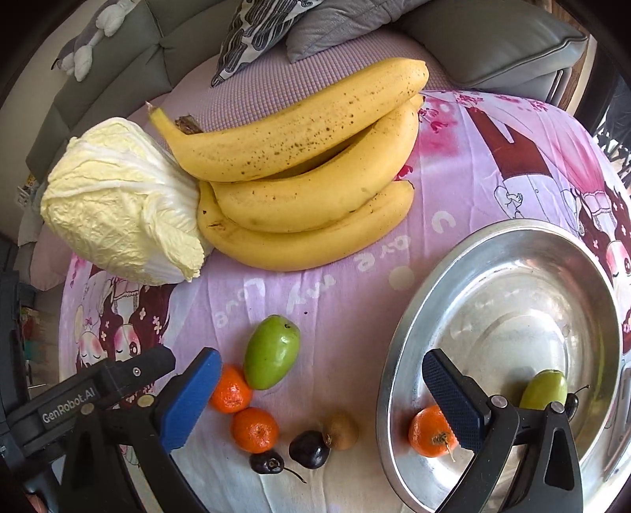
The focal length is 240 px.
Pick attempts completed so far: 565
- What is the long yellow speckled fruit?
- Bananas
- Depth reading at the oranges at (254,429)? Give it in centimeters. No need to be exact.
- Around 15 centimetres
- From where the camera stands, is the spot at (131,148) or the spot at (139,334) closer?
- The spot at (131,148)
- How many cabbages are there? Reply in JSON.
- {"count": 1}
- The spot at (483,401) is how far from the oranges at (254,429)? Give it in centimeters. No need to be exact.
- Around 15 centimetres
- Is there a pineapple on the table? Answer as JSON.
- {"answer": "no"}
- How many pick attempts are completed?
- 565 attempts
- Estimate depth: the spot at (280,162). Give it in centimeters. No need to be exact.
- Around 13 centimetres
